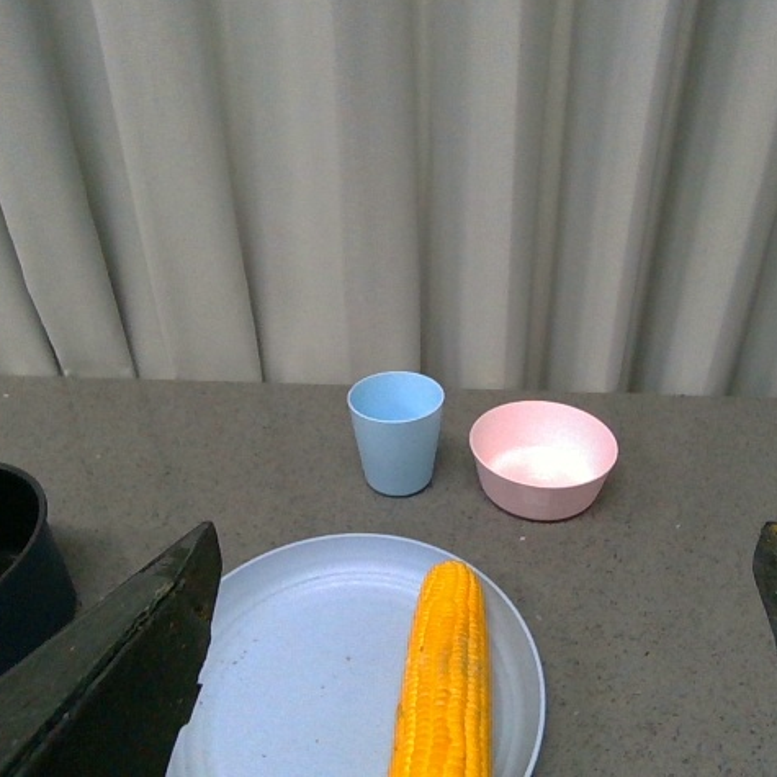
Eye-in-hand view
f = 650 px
Query: Robot, how far forward along the gripper's axis is the corn from your fingertips, in centimetres?
Result: 14.3 centimeters.
Query: by how far is the corn above or below the gripper axis in the wrist cam image
Report lengths in centimetres.
Result: Down 22.8 centimeters.
